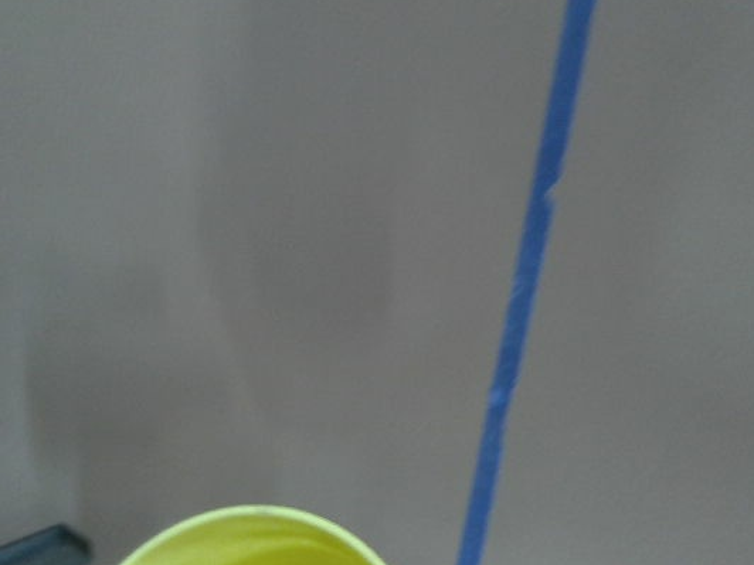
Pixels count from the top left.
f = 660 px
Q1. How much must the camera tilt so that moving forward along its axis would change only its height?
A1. 19°

